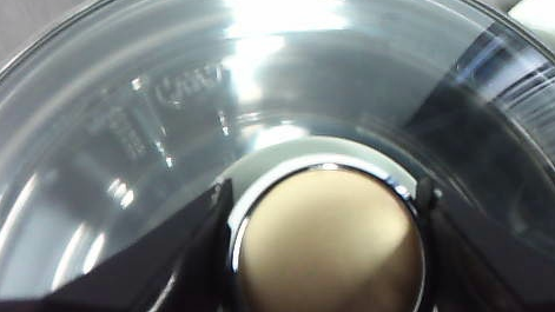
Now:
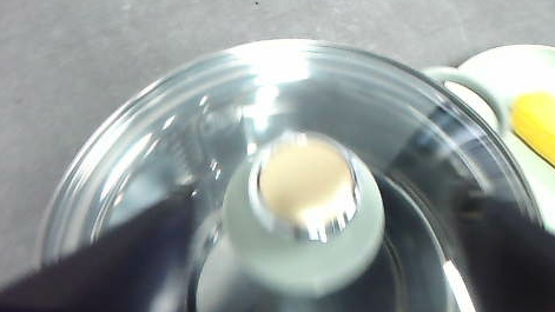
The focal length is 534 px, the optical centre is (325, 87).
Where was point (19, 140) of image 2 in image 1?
out of view
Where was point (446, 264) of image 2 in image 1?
hidden
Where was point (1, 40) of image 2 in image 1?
out of view
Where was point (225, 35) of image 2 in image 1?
out of view
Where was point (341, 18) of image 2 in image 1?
out of view
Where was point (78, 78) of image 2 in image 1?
out of view
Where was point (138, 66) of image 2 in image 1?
out of view
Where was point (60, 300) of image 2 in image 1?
on the gripper
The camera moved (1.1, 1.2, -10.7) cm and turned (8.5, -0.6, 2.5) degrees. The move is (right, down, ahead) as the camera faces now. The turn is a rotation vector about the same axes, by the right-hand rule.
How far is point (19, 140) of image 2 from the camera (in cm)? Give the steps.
Match in image 1: out of view, so can't triangulate
Depth by eye ≈ 43.1 cm
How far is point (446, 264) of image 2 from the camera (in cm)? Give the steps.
Match in image 1: hidden, so can't triangulate
Depth by eye ≈ 32.2 cm
